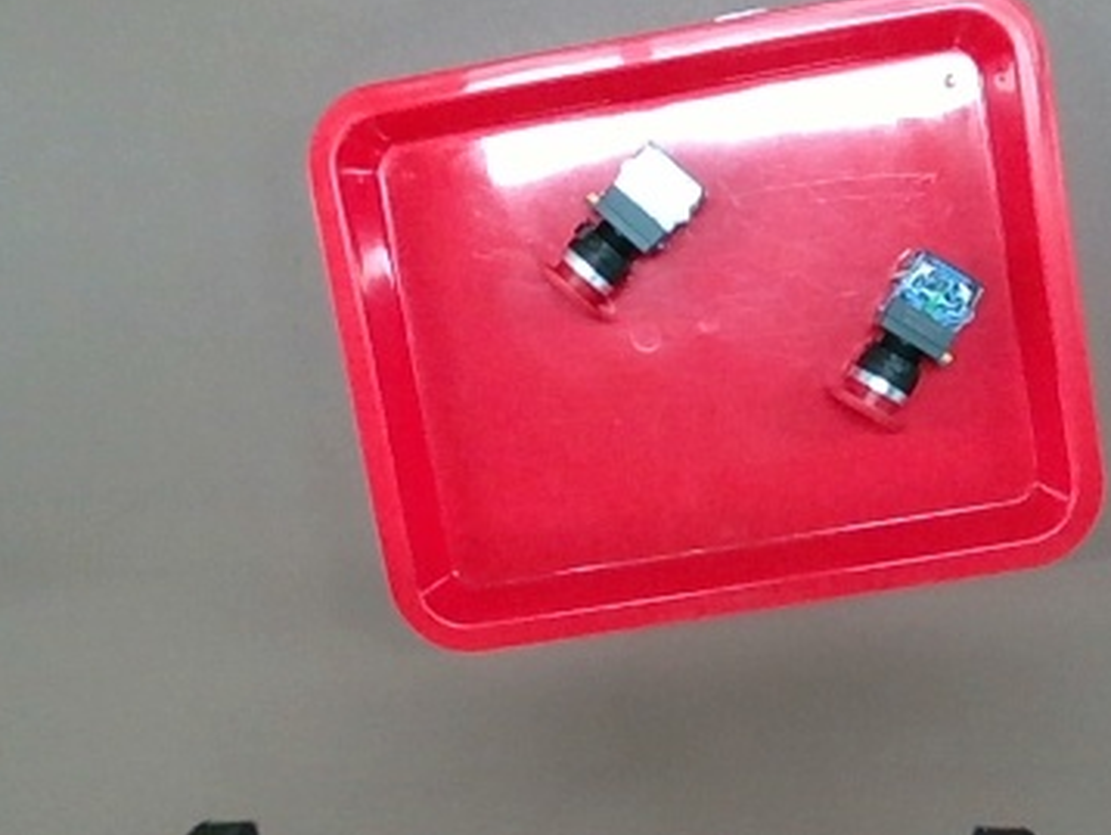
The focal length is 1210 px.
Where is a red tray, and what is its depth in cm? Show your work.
Location: (647, 464)
Edge pixels: (348, 372), (1072, 262)
Span in pixels = √((1072 - 348)² + (372 - 262)²) = 732 px
Actual span ≈ 33.0 cm
Distance = focal length × actual span / span in pixels = 1210 × 33.0 / 732 = 54.5 cm
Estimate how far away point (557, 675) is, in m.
0.59
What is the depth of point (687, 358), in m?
0.57
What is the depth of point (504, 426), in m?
0.58
